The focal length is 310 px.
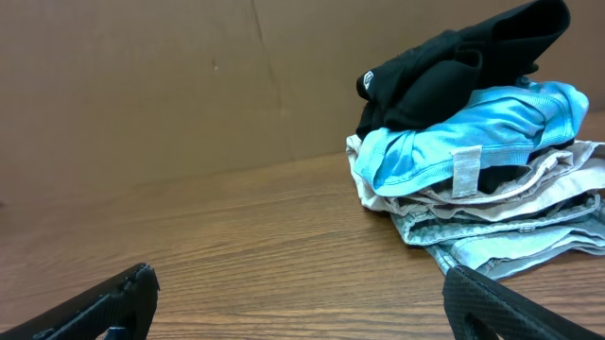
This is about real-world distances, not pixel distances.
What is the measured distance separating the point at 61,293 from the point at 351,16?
605mm

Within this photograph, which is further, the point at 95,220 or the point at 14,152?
the point at 14,152

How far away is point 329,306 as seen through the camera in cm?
30.5

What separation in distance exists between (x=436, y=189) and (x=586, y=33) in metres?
0.447

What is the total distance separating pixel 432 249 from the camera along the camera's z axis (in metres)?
0.325

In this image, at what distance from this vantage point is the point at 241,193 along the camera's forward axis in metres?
0.574

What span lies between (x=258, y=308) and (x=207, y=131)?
41.4 centimetres

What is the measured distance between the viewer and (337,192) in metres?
0.497

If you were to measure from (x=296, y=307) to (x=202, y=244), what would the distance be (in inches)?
7.88

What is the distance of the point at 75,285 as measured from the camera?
17.18 inches

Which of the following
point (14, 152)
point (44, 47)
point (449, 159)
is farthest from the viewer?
point (14, 152)

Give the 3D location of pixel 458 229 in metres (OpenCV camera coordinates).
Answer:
(0.162, 0.062, 0.312)

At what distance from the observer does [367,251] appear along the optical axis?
1.186 feet

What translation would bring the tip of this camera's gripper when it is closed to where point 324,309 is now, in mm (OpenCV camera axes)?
(25, 105, 210)

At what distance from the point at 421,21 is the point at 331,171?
11.51 inches

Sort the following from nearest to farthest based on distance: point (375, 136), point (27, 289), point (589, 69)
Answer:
point (375, 136) → point (27, 289) → point (589, 69)

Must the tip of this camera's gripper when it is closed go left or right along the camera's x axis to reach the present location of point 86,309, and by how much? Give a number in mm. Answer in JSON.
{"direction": "left", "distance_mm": 46}

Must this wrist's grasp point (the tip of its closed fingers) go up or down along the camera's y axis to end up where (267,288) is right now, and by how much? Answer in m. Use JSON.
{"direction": "down", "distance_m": 0.101}

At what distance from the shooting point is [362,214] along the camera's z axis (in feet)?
1.396

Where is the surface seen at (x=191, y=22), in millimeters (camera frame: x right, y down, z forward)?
(-188, -255, 530)

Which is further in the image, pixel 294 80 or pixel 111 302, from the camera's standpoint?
pixel 294 80

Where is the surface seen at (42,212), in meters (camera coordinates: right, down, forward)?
(-0.619, 0.104, 0.729)

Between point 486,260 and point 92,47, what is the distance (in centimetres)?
70.2

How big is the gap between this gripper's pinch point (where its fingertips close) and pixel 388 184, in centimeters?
24.8

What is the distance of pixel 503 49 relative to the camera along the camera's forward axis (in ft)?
0.913

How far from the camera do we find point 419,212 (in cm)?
32.4

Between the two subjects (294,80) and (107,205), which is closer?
(294,80)
